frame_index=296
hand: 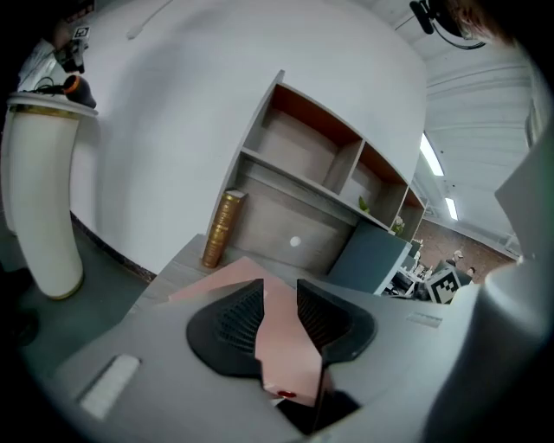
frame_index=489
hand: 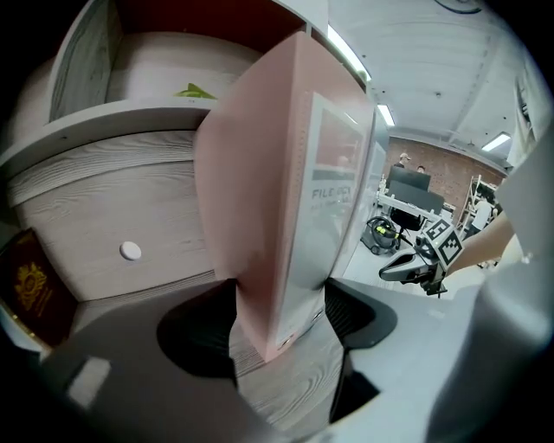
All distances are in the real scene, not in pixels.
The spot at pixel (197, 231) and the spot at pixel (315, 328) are 32.3 cm apart.
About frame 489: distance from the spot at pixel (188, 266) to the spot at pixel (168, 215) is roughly 14.0 cm
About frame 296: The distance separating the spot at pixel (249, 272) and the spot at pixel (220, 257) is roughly 11.1 cm.
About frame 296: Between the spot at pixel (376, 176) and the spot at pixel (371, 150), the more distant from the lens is the spot at pixel (376, 176).
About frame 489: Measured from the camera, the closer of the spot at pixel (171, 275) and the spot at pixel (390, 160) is the spot at pixel (171, 275).
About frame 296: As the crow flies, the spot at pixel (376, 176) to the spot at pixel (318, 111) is 41.0 cm.
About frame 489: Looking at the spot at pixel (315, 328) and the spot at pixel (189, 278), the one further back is the spot at pixel (189, 278).
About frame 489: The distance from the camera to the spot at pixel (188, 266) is 27.5 cm.
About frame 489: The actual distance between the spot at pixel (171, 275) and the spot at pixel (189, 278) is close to 4.4 cm.
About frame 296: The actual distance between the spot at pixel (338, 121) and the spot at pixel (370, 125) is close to 30.3 cm.
